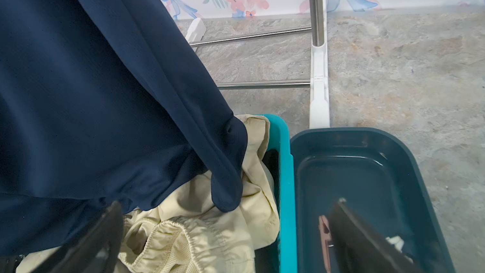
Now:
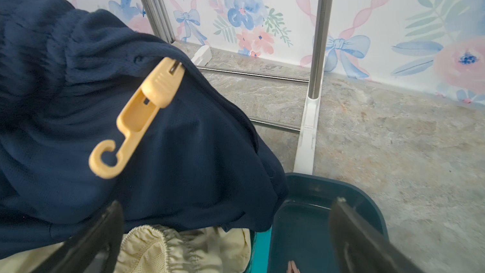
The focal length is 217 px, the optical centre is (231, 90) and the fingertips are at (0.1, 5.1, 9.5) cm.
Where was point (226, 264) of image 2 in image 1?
[255, 234]
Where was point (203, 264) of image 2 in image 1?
[232, 243]
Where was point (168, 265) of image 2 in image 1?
[194, 255]
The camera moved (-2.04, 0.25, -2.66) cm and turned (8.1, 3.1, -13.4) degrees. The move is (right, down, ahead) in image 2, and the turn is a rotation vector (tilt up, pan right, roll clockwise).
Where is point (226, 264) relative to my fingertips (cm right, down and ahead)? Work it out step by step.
In image 1: (255, 234)
Lens distortion: small, but non-square pixels can throw off triangulation
Depth by eye ≈ 26.5 cm
Right of the camera ≈ -0.6 cm
Down from the camera ≈ 19.8 cm
From the fingertips = (right, down, depth) − fingertips = (-0.6, 19.8, 26.5) − (0.1, 5.1, 9.5) = (-0.7, 14.7, 17.0) cm
Between the fingers? no
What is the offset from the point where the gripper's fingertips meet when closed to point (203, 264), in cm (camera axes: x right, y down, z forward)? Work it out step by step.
In image 1: (232, 243)
Lens distortion: small, but non-square pixels can throw off triangulation
Depth by eye ≈ 23.8 cm
Right of the camera ≈ -3.0 cm
Down from the camera ≈ 17.8 cm
From the fingertips = (right, down, depth) − fingertips = (-3.0, 17.8, 23.8) − (0.1, 5.1, 9.5) = (-3.1, 12.7, 14.3) cm
Between the fingers? no
